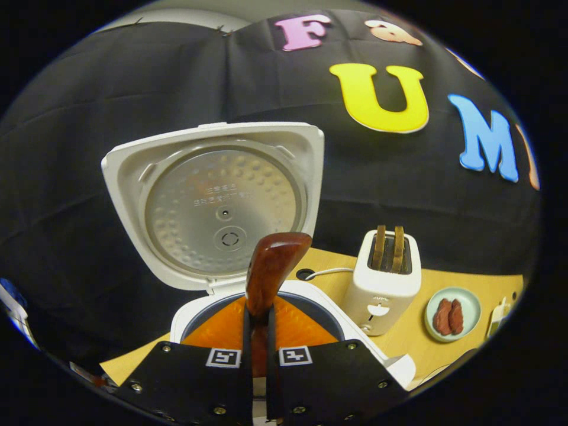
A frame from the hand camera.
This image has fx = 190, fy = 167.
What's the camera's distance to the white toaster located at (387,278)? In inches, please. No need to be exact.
~10 inches
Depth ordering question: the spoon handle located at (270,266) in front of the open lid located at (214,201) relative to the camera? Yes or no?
yes
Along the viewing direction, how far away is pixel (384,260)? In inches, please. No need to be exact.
~12 inches
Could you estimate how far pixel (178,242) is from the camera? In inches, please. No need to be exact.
~7 inches
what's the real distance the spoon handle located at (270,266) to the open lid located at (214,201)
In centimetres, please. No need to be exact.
~12 centimetres
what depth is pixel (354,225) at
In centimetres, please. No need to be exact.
~64 centimetres
